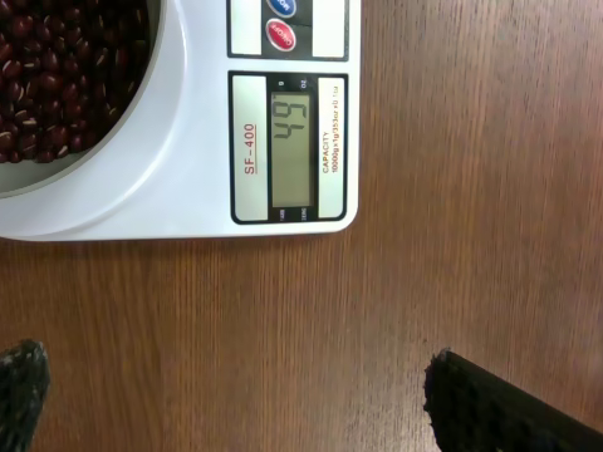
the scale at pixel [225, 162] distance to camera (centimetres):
18.5
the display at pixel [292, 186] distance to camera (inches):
7.5
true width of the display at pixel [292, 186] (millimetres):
19
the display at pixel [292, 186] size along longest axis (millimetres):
52
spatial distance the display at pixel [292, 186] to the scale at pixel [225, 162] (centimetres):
3.3
